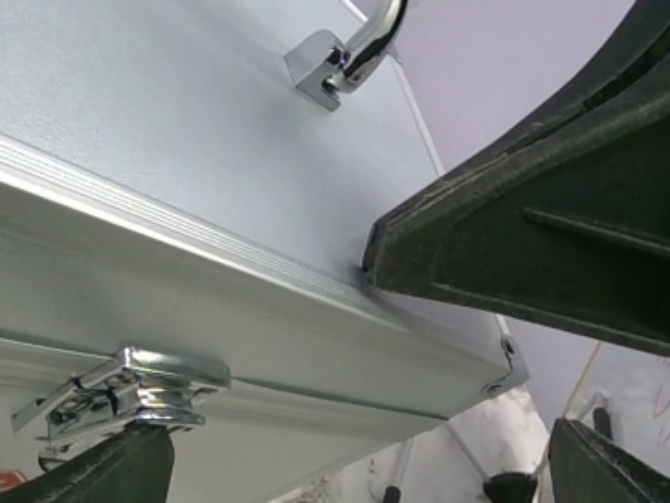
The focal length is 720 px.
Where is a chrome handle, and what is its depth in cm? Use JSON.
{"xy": [331, 68], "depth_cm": 19.1}
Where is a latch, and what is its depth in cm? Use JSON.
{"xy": [142, 386], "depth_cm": 14.3}
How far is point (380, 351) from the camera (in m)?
0.186
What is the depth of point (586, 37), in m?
0.792
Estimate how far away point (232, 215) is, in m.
0.137
